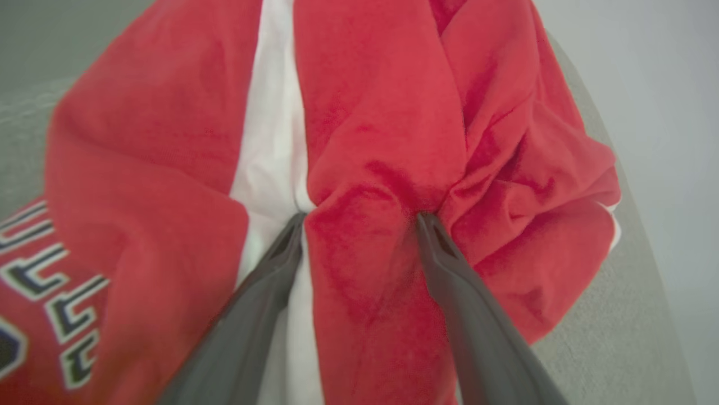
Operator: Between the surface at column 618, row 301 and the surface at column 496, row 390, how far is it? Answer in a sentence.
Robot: The segment joining the surface at column 496, row 390 and the surface at column 618, row 301 has a length of 16.6 centimeters.
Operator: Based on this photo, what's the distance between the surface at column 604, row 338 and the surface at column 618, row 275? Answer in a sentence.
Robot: The actual distance between the surface at column 604, row 338 and the surface at column 618, row 275 is close to 4.2 centimeters.
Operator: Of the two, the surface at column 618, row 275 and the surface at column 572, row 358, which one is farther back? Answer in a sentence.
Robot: Of the surface at column 618, row 275 and the surface at column 572, row 358, the more distant from the viewpoint is the surface at column 618, row 275.
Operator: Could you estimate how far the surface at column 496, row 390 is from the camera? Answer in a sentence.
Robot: Along the camera's viewing axis, the surface at column 496, row 390 is 5.4 centimeters out.
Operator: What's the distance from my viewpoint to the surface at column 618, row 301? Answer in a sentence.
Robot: The distance between the lens and the surface at column 618, row 301 is 15.6 centimeters.
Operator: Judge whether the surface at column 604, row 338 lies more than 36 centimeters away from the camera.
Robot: No
